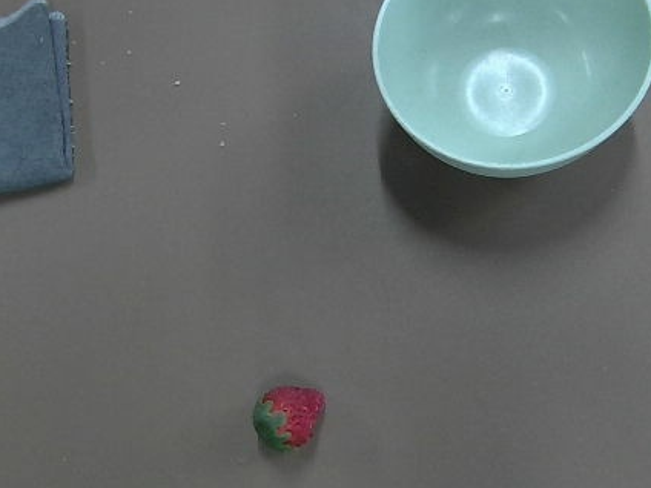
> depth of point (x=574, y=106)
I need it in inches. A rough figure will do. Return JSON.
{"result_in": 14}
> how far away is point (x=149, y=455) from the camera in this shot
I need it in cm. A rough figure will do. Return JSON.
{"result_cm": 38}
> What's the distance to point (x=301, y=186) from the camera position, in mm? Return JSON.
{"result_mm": 403}
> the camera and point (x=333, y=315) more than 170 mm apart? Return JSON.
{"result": true}
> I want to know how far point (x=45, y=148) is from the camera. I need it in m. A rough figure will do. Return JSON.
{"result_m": 0.43}
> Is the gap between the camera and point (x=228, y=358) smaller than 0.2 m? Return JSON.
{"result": false}
